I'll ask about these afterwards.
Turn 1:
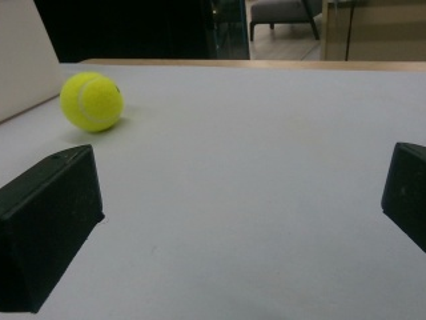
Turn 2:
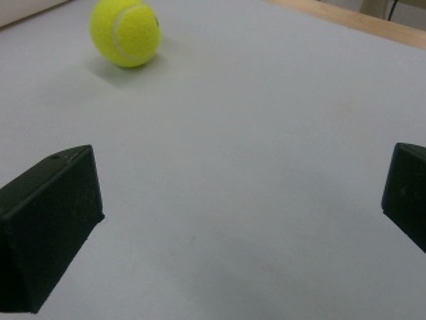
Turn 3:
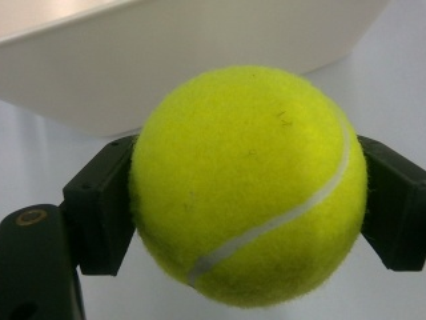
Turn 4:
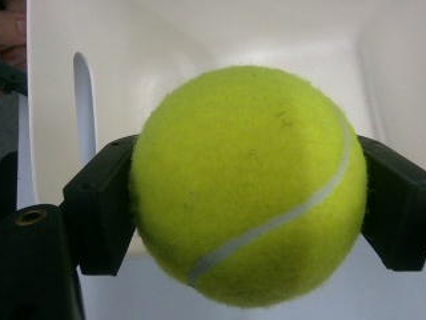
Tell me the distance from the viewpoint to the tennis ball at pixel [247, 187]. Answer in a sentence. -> By my estimate, the tennis ball at pixel [247, 187] is 2.6 in from the camera.
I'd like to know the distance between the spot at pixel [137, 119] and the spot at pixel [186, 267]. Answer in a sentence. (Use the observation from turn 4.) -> The Euclidean distance from the spot at pixel [137, 119] to the spot at pixel [186, 267] measures 8.8 in.
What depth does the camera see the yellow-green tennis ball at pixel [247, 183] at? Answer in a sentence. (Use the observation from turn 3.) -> The distance from the camera to the yellow-green tennis ball at pixel [247, 183] is 2.6 in.
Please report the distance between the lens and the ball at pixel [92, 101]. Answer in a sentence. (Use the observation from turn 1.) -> Relative to the camera, the ball at pixel [92, 101] sits at a depth of 12.0 in.
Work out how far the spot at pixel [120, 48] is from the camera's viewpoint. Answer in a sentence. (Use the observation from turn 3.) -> The depth at the spot at pixel [120, 48] is 4.9 in.
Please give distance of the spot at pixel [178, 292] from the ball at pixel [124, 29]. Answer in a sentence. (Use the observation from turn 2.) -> The spot at pixel [178, 292] and the ball at pixel [124, 29] are 8.7 in apart.
